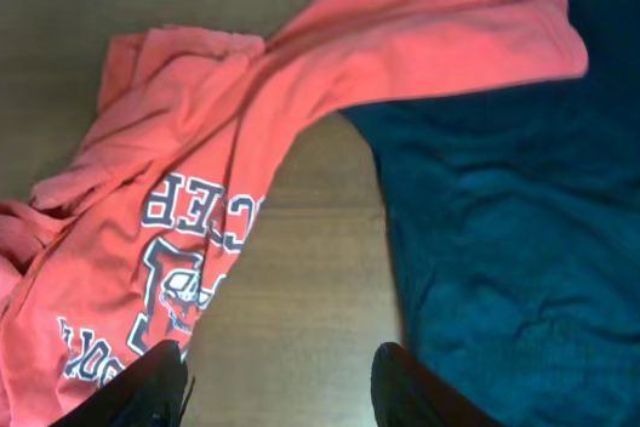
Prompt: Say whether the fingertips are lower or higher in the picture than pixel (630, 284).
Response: lower

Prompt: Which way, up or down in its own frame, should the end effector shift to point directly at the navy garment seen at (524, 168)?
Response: down

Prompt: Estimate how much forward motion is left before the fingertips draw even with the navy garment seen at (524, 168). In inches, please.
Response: 9.6 in

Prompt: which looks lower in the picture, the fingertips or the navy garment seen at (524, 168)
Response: the fingertips

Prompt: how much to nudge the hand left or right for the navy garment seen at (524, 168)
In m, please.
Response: right by 0.206 m

